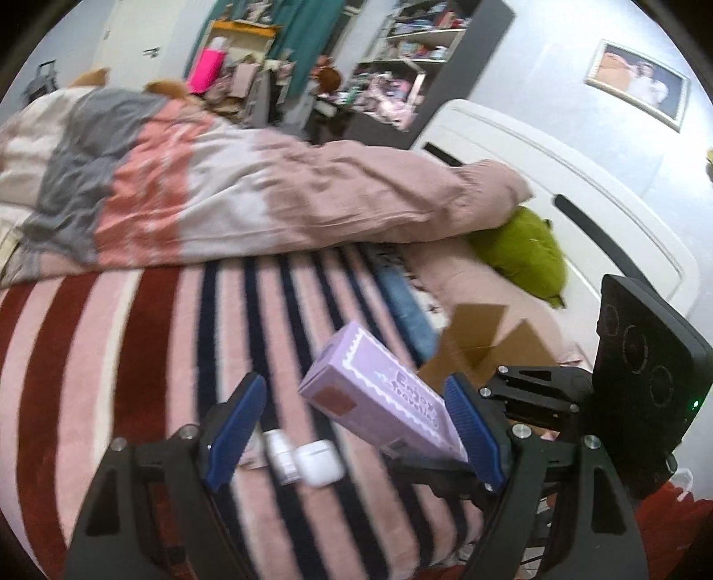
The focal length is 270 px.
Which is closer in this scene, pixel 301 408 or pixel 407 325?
pixel 301 408

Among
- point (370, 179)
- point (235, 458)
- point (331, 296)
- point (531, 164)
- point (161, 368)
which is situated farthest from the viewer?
point (531, 164)

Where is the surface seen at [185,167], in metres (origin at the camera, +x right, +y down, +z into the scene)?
(-0.284, -0.223, 0.352)

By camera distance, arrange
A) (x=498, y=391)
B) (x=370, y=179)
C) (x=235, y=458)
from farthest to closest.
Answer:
(x=370, y=179) > (x=498, y=391) > (x=235, y=458)

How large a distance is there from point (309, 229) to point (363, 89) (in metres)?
1.50

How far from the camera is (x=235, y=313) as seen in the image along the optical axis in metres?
0.37

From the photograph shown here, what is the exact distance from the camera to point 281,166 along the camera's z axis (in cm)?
46.2

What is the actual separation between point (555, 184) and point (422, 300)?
2.288 ft

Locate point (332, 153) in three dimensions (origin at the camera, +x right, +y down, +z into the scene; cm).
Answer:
(-5.8, -38.0, 62.7)

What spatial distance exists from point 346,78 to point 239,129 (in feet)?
8.03

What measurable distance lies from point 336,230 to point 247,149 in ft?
0.81

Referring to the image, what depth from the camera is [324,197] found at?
479mm

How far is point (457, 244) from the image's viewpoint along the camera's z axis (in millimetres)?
723

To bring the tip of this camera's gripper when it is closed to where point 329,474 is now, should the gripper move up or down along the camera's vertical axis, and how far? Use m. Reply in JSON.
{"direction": "down", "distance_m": 0.151}

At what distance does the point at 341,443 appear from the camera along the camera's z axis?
29.7 centimetres

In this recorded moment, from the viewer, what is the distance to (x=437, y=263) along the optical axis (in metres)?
0.65

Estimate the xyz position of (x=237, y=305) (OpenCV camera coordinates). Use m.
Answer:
(-0.177, 0.006, 0.383)

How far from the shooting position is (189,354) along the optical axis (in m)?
0.29

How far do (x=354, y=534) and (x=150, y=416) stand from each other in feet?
0.83

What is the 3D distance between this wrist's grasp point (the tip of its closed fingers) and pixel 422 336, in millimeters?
405

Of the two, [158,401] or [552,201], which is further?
[552,201]

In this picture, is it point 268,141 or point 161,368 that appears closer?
point 161,368

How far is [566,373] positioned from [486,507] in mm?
107

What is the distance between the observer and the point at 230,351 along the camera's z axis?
323 millimetres

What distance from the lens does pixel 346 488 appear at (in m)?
0.26

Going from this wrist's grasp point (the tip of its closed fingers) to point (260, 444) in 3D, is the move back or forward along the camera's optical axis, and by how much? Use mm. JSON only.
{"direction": "forward", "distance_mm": 123}

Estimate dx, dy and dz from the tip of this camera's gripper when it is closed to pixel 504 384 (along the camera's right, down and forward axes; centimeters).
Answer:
(9.7, 1.8, 2.2)
